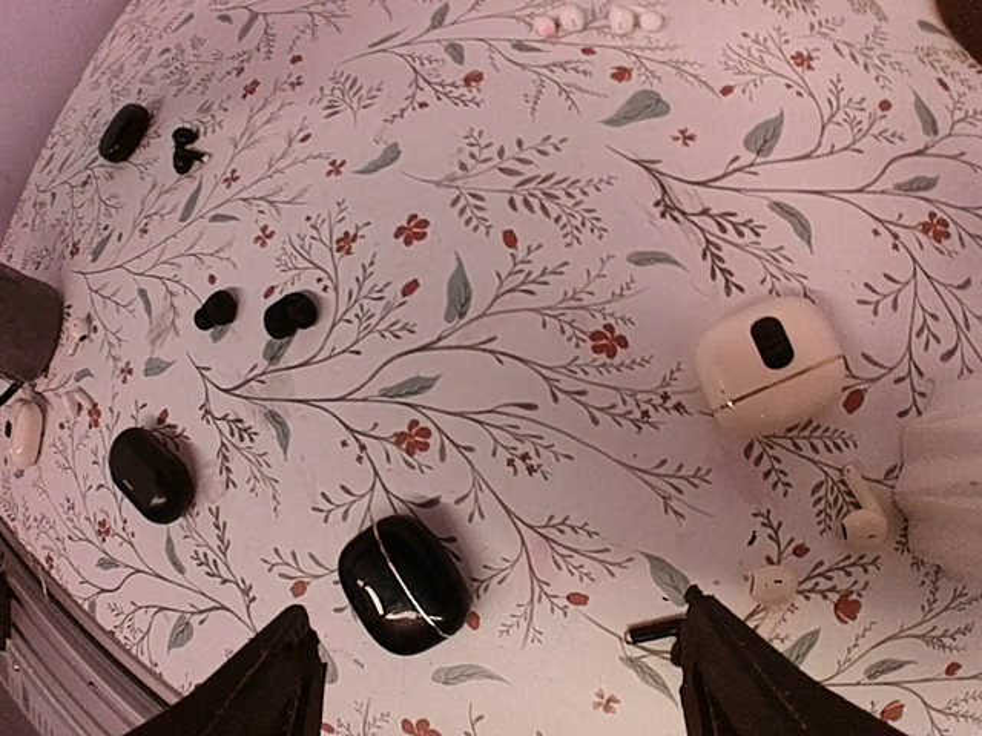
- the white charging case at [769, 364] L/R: right
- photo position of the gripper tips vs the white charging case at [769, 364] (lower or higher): lower
